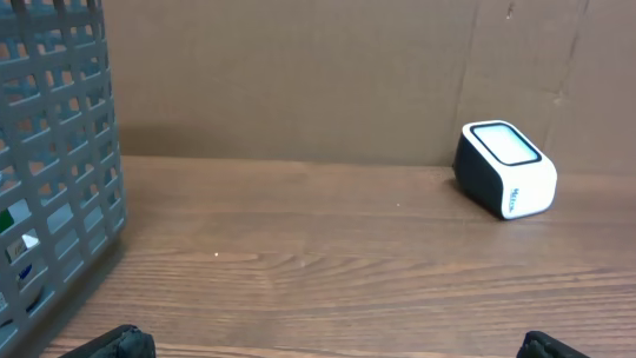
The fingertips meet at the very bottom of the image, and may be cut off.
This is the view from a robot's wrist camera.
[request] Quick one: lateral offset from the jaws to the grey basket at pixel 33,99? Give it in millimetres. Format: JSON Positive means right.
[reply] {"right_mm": -186}
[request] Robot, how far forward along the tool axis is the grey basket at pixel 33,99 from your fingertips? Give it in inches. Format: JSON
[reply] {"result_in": 6.8}
